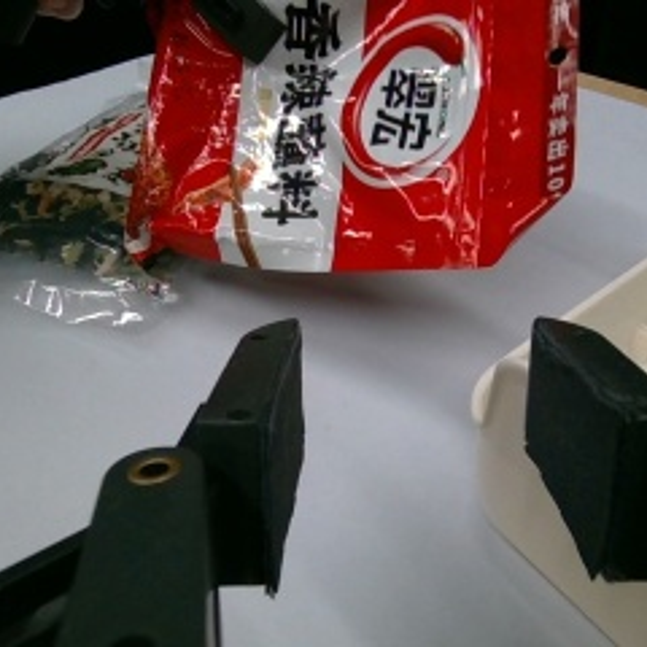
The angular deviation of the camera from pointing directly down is 47°.
